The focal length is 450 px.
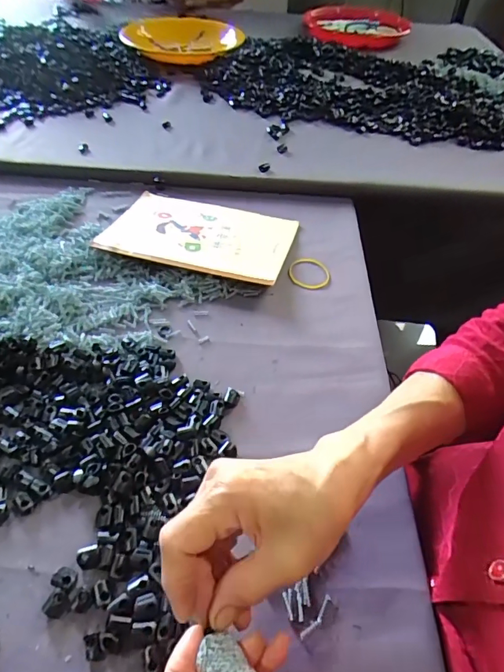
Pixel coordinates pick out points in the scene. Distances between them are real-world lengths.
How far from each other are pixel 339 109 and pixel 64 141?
0.446 meters

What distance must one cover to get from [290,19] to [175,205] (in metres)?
0.835

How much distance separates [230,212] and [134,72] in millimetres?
471

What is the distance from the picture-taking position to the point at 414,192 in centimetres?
61.2

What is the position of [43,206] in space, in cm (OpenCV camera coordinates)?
(-26.2, -16.2, 56.6)

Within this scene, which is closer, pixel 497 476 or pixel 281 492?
pixel 281 492

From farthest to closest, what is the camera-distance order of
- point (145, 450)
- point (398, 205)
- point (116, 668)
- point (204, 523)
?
1. point (398, 205)
2. point (145, 450)
3. point (116, 668)
4. point (204, 523)

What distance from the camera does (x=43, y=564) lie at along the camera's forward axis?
299 mm

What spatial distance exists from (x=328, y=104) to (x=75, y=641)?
0.796 m

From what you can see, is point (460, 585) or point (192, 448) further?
point (192, 448)

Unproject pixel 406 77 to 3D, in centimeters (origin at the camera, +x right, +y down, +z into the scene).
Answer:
(29.8, -50.0, 87.2)

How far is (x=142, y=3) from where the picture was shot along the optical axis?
1.311 metres

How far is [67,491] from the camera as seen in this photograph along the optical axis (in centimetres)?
33.2

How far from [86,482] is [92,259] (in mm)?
267

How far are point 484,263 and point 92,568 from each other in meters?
0.662

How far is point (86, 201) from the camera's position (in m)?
0.595

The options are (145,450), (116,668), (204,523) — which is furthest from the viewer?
(145,450)

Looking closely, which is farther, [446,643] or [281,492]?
[446,643]

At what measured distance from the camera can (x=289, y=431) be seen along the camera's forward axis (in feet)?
1.238

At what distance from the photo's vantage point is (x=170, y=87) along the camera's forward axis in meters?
0.816

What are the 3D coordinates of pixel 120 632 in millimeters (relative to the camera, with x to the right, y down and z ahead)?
(-78, 176, 268)

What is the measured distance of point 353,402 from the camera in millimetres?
398

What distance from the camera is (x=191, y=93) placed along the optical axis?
2.621ft
